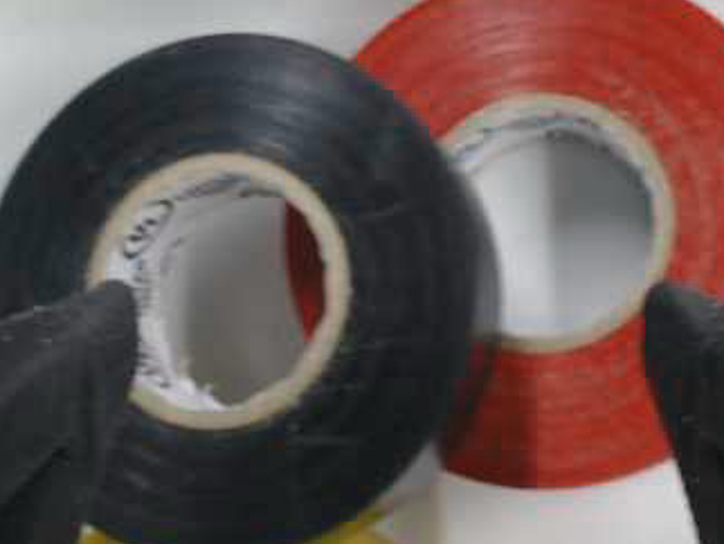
Estimate depth: the black tape at <232, 293>. Use m. A rough figure will do. Format: JSON
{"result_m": 0.23}
What's the distance to point <243, 536> from the camera position, in m? A rough figure will do. Format: JSON
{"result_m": 0.18}
Range to point <646, 486>, in m? A rough figure will do. Format: JSON
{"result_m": 0.21}
